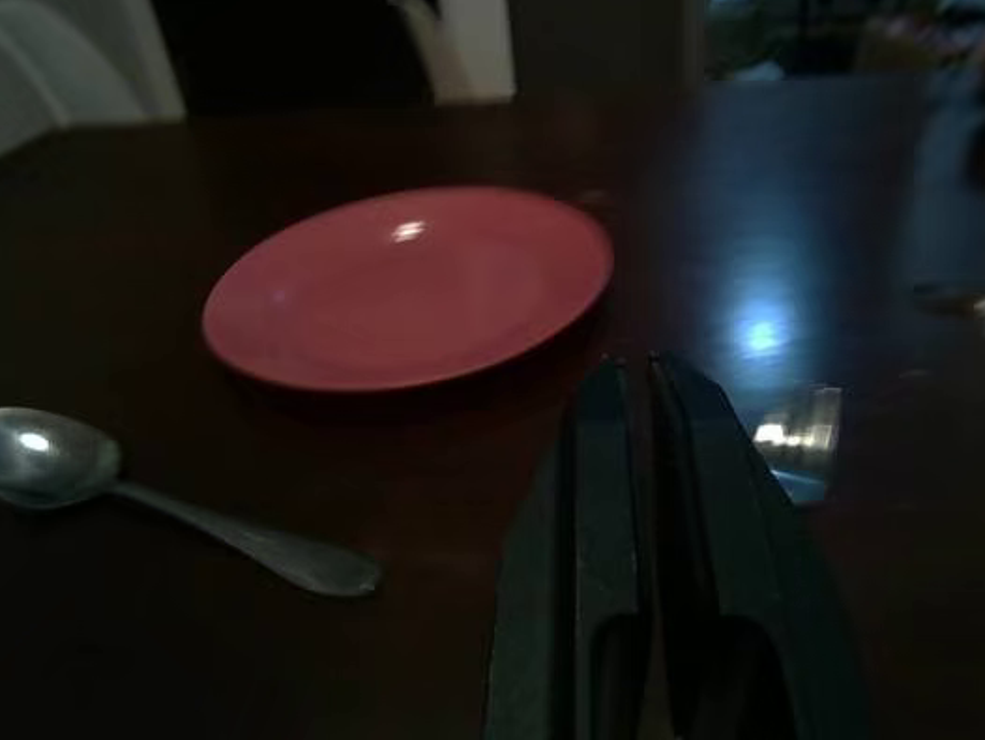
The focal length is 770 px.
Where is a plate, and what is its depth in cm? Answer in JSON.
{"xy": [412, 285], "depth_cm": 38.7}
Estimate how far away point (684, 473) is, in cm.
8.1
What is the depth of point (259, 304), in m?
0.370
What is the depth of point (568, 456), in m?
0.082
